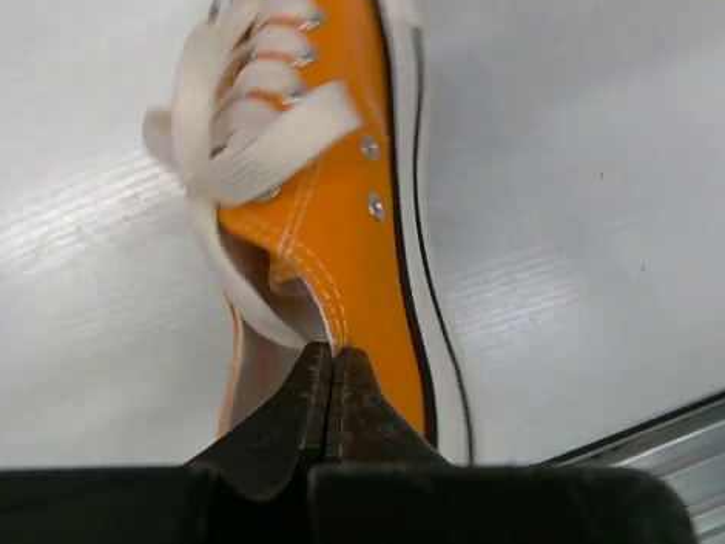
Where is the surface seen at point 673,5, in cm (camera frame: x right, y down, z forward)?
(15.3, -13.2, 30.0)

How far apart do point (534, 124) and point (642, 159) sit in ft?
0.196

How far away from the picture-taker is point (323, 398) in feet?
0.346

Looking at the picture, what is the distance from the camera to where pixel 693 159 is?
1.011 ft

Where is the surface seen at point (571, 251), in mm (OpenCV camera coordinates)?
(106, -10, 307)

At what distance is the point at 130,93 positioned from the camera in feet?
0.915

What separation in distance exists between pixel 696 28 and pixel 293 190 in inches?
9.82

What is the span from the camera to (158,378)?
0.292m

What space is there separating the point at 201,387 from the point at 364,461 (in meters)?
0.233

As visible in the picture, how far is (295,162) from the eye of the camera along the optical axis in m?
0.163

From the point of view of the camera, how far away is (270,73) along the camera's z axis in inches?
7.08

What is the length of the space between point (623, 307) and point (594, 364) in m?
0.033

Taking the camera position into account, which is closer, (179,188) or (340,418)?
(340,418)

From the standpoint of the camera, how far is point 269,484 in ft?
0.223

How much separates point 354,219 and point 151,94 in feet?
0.516

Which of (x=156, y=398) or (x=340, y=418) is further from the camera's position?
(x=156, y=398)

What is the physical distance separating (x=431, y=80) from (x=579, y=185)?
9.1cm

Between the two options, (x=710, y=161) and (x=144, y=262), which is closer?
(x=144, y=262)

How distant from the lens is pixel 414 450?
0.082 metres

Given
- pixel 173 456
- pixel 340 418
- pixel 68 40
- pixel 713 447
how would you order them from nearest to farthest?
pixel 340 418 → pixel 68 40 → pixel 173 456 → pixel 713 447

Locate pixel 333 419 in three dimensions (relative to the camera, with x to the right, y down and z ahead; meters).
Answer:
(-0.005, 0.024, 0.095)

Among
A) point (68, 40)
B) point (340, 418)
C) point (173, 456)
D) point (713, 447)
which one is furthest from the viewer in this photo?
point (713, 447)

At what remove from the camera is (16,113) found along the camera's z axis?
0.901 ft
